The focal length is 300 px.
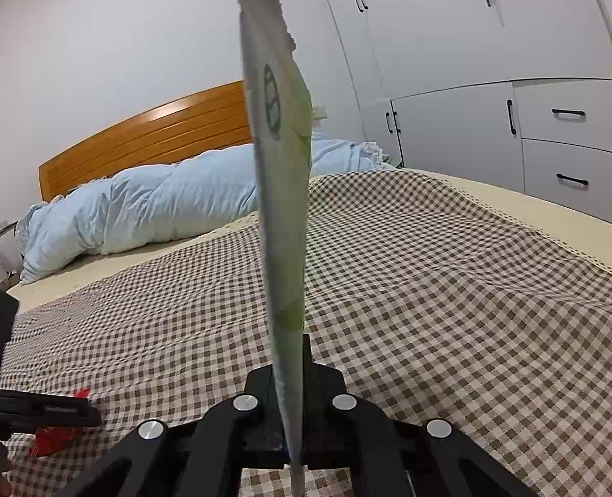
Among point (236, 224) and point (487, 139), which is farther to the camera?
point (487, 139)

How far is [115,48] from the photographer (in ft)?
4.352

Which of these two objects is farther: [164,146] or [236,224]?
[164,146]

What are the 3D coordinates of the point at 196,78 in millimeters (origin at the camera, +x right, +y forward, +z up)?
(-647, 1546, 1041)

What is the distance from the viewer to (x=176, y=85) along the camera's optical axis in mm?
1523

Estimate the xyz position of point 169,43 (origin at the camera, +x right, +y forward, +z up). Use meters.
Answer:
(-0.827, 1.424, 1.291)

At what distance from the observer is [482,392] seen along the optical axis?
0.157m

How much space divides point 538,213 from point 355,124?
5.566 feet

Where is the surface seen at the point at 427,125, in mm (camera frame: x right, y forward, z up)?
(571, 1260, 579)

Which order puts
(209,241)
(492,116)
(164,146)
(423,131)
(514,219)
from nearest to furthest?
(514,219), (209,241), (492,116), (423,131), (164,146)

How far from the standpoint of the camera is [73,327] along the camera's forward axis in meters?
0.384

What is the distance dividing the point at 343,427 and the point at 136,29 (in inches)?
87.04

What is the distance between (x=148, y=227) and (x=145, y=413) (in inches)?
23.14

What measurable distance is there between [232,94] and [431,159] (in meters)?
1.161

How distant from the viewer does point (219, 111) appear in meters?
1.589

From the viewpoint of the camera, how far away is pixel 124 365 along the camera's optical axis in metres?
0.266

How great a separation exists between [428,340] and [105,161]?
6.250 feet

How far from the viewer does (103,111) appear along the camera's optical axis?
1433 millimetres

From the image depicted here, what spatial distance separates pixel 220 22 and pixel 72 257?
1.612 metres

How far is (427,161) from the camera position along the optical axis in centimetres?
136.3

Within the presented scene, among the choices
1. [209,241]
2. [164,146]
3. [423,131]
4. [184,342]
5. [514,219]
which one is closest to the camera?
[184,342]

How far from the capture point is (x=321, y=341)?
24.8cm

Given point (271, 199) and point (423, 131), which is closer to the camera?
point (271, 199)
